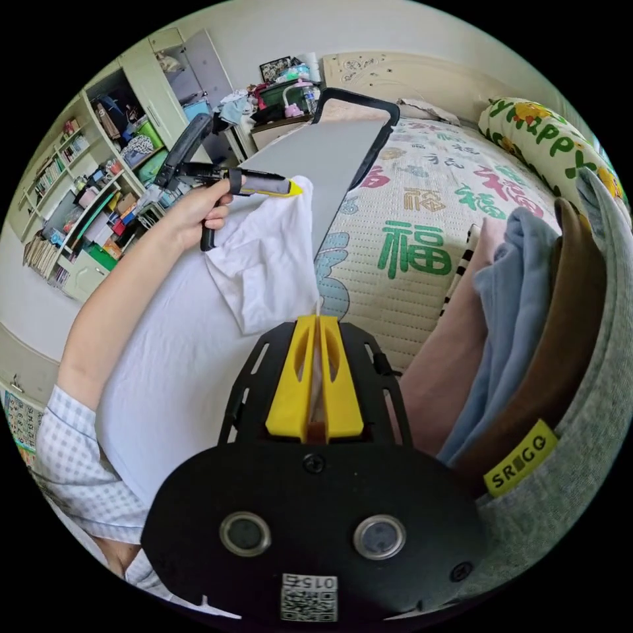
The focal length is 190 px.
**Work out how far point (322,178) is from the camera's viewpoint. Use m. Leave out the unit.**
0.338

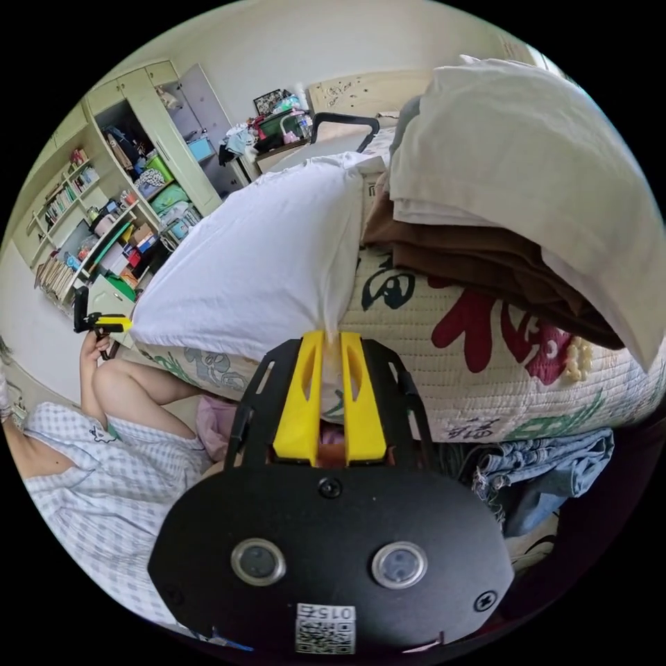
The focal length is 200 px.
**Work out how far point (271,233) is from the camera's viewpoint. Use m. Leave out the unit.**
0.297

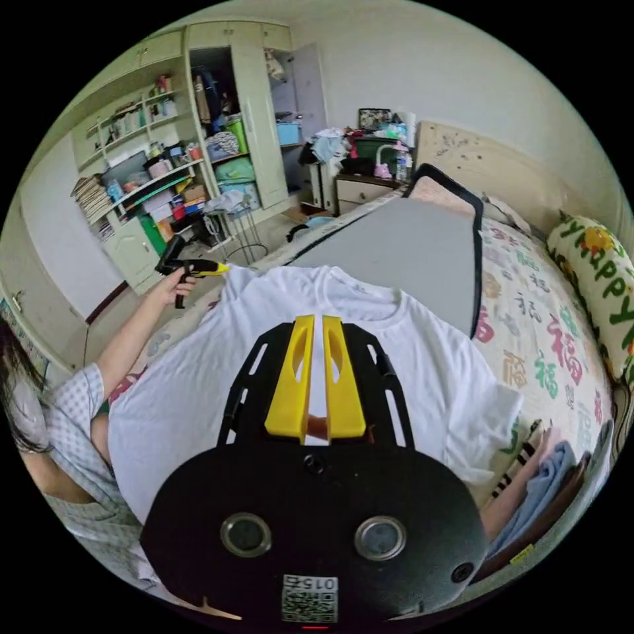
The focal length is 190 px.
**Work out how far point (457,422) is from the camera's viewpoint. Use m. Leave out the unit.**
0.225

